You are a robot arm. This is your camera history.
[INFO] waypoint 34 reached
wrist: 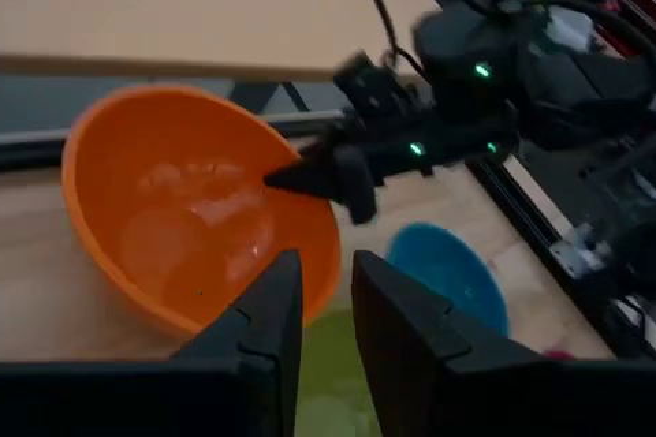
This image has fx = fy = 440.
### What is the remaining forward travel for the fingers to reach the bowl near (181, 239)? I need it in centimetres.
25.9 cm

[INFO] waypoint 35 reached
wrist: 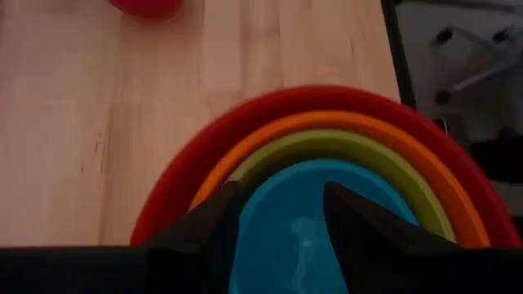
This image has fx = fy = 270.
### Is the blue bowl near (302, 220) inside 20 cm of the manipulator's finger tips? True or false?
true

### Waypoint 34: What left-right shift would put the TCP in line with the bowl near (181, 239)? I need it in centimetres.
11.0 cm to the left

